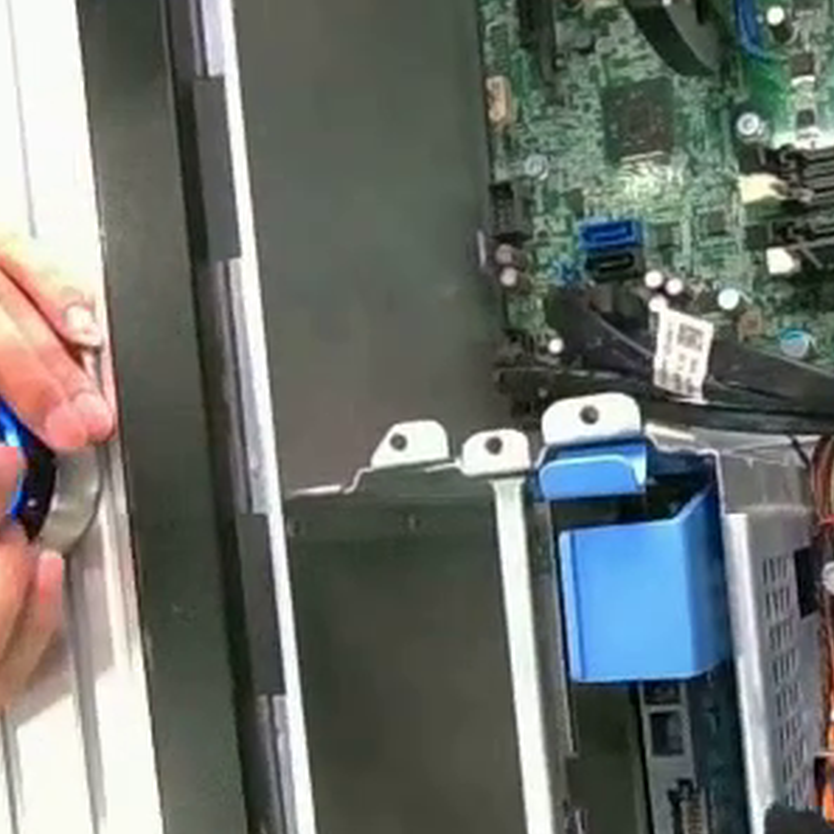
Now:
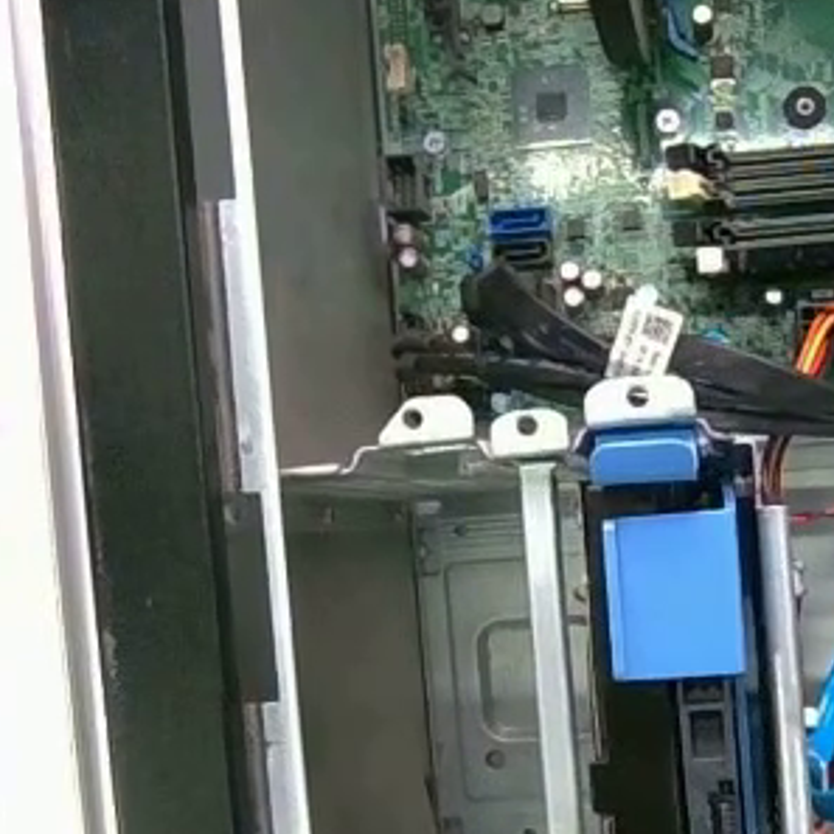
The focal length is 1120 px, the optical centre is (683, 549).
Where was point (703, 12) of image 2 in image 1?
[776, 13]
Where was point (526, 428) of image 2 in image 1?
[493, 448]
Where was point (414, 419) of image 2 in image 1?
[400, 443]
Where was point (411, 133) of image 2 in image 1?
[515, 159]
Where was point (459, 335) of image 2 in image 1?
[553, 347]
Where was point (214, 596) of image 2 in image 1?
[224, 604]
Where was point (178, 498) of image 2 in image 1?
[196, 519]
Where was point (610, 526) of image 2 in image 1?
[566, 537]
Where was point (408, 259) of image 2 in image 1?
[508, 278]
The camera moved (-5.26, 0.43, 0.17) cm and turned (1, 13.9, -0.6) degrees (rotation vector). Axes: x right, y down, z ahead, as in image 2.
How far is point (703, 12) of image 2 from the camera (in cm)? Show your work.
In image 1: (776, 13)
Lens distortion: small
With the camera's turn undone = (776, 13) rotated by (-1, -13.9, 0.6) degrees = (508, 32)
Disparity in x = 508 - 703 = -195 px
Pixels from centre = 508 - 683 = -175 px
Depth = (focal length · move right - pixels from centre · move ahead) / disparity = (1120 · (-5.26) - (-175) · 0.17) / (-195) = (-5891.2 - (-29.75)) / (-195) = -5861.45 / (-195) = 30.1 cm
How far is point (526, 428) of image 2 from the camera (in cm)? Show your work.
In image 1: (493, 448)
Lens distortion: small
With the camera's turn undone = (493, 448) rotated by (-1, -13.9, 0.6) degrees = (197, 457)
Disparity in x = 197 - 526 = -329 px
Pixels from centre = 197 - 683 = -486 px
Depth = (focal length · move right - pixels from centre · move ahead) / disparity = (1120 · (-5.26) - (-486) · 0.17) / (-329) = (-5891.2 - (-82.62)) / (-329) = -5808.58 / (-329) = 17.7 cm
